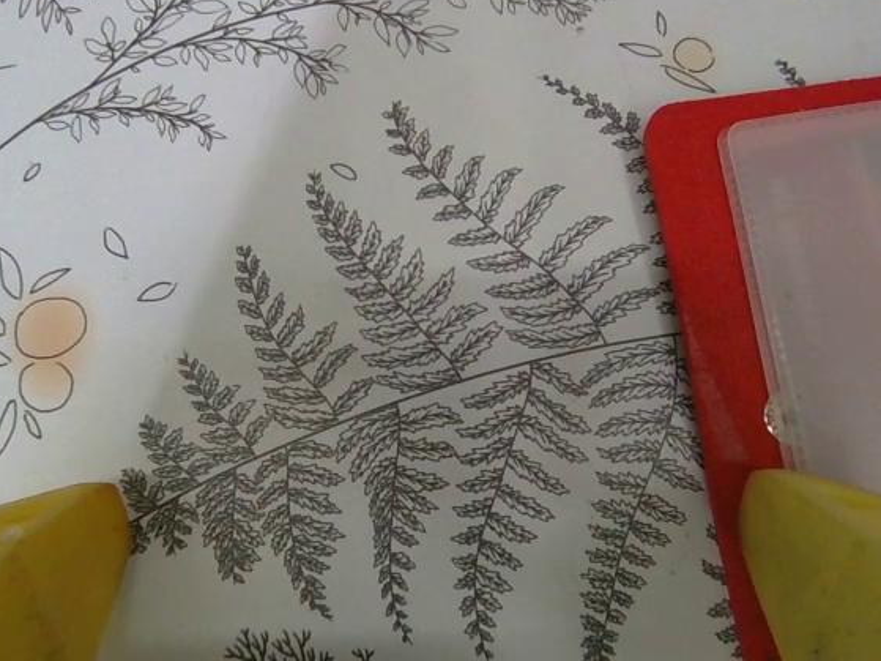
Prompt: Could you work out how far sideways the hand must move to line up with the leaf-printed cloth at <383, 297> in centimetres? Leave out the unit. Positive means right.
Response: -0.8

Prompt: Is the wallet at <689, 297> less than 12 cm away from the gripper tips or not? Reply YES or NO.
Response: YES

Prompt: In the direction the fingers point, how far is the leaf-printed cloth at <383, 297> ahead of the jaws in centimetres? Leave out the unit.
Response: 2.5

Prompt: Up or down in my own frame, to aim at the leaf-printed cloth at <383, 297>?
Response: up

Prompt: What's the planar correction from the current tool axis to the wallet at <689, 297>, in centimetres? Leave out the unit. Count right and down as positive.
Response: 4.2, -2.6

